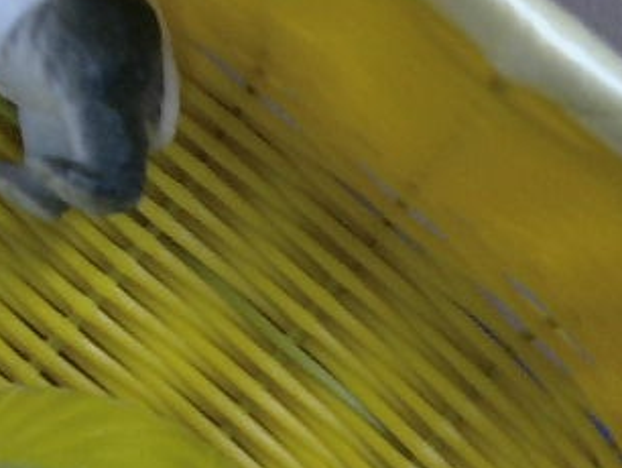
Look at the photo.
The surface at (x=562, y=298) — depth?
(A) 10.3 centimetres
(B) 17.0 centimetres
B
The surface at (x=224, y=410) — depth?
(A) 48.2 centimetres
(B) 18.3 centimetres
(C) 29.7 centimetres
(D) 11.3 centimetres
B
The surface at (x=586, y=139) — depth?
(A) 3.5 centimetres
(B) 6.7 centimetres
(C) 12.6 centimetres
C
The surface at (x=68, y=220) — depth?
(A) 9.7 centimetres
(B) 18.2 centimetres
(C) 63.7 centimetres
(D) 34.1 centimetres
B
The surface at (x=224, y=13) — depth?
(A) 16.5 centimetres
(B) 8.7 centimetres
A
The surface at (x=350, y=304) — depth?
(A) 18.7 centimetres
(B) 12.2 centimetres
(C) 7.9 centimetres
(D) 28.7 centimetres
A
